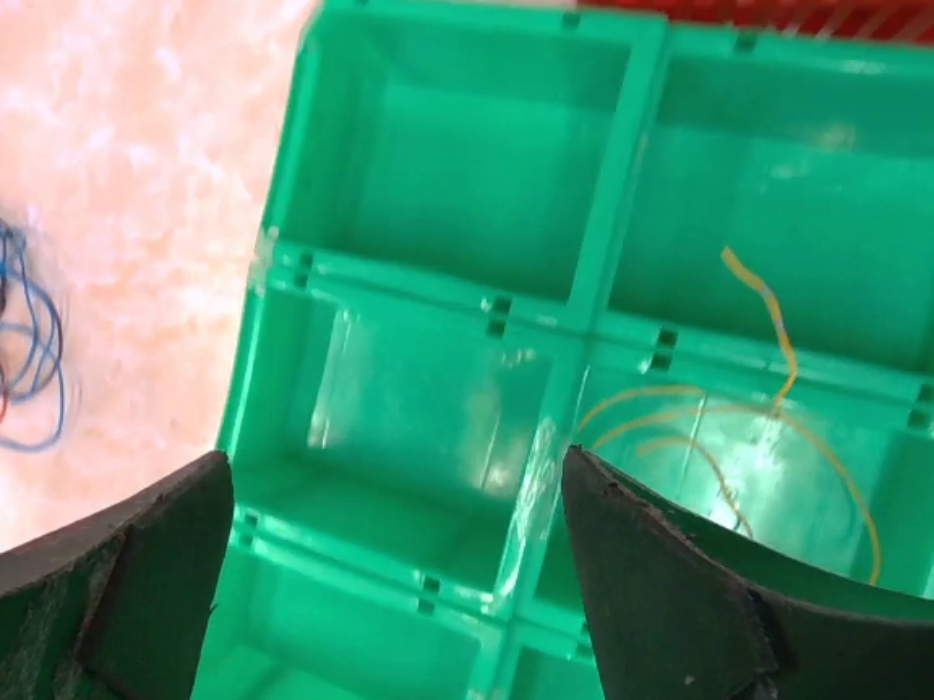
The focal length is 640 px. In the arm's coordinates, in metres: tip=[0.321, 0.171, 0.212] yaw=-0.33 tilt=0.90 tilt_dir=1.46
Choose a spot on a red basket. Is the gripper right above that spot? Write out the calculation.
Red basket: pixel (866, 10)
Going straight down, the gripper lands at: (498, 415)
Offset right in the picture ≈ 0.144 m
Offset up in the picture ≈ 0.157 m
Picture right, in the arm's axes = (cos(yaw), sin(yaw)) = (cos(-0.33), sin(-0.33)) = (0.946, -0.324)
Picture up, in the arm's axes = (-sin(yaw), cos(yaw)) = (0.324, 0.946)
Move = offset right * picture right + offset up * picture up = 0.144 * (0.946, -0.324) + 0.157 * (0.324, 0.946) = (0.187, 0.102) m
New position = tip + move = (0.321, 0.171) + (0.187, 0.102) = (0.508, 0.273) m
Distance to move = sqrt(0.187^2 + 0.102^2) = 0.213 m
Lined up (within 0.02 m)? 0.213 >= 0.02, so no
